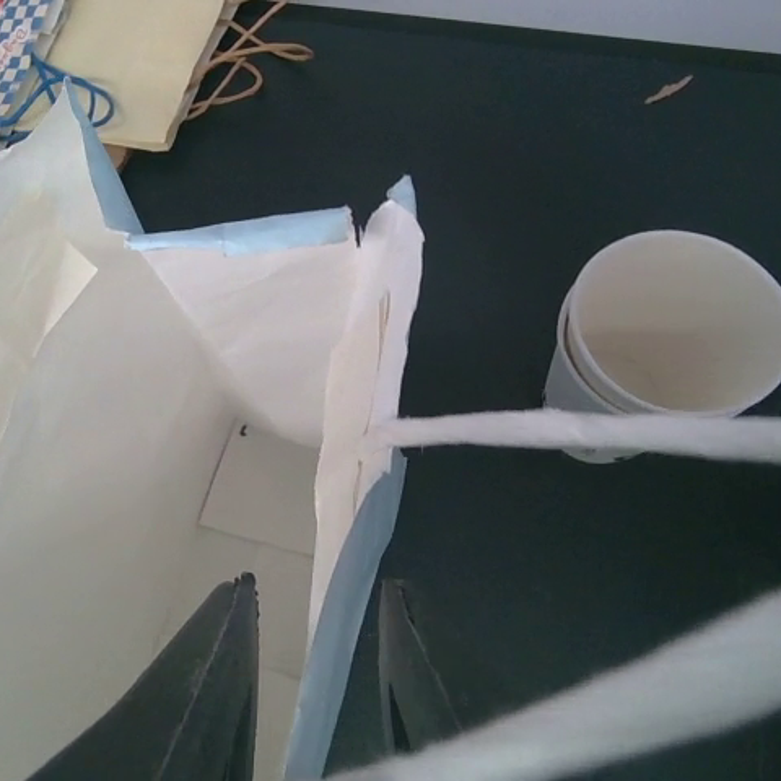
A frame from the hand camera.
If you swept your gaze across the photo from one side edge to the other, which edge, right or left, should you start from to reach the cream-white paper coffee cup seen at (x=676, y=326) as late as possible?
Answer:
Left
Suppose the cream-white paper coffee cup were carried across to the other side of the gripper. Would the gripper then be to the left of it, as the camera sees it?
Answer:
No
